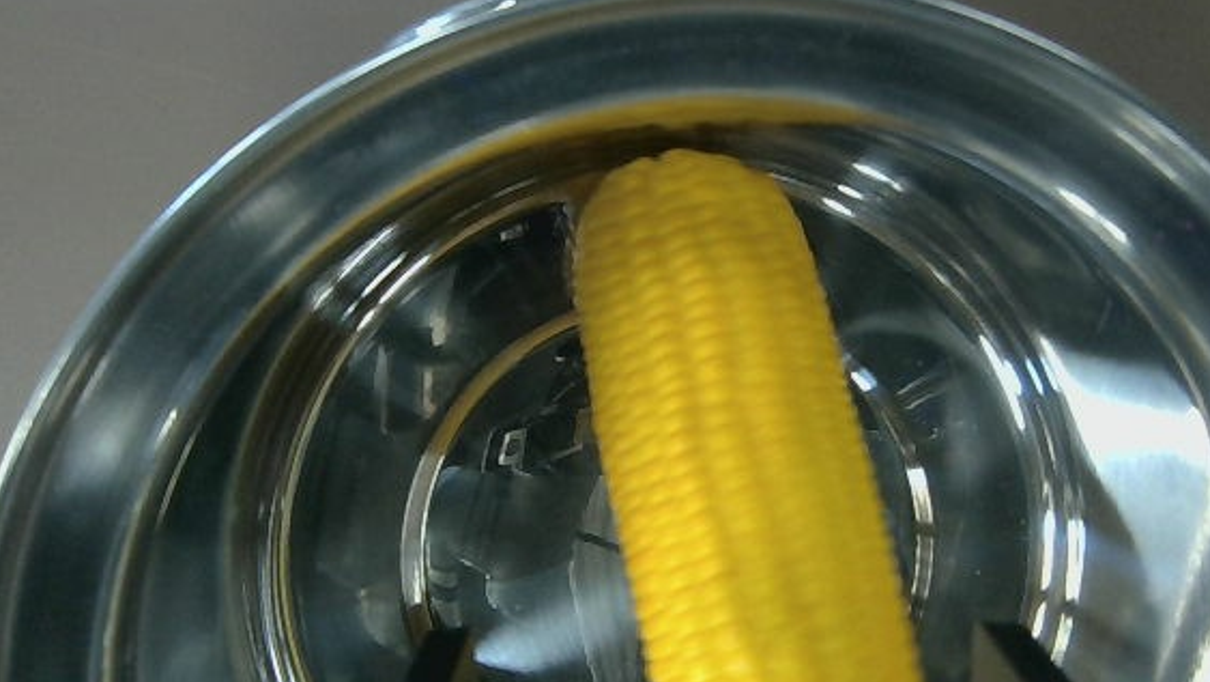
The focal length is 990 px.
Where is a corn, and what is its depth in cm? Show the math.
Location: (776, 637)
Edge pixels: (619, 524), (872, 469)
Size in the image = √((872 − 619)² + (524 − 469)²) = 259 px
Physical size ≈ 5.0 cm
Distance from the camera = focal length × physical size / size in the image = 990 × 5.0 / 259 = 19.1 cm
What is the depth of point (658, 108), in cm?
16.4
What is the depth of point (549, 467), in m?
0.249
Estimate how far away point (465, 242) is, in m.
0.217
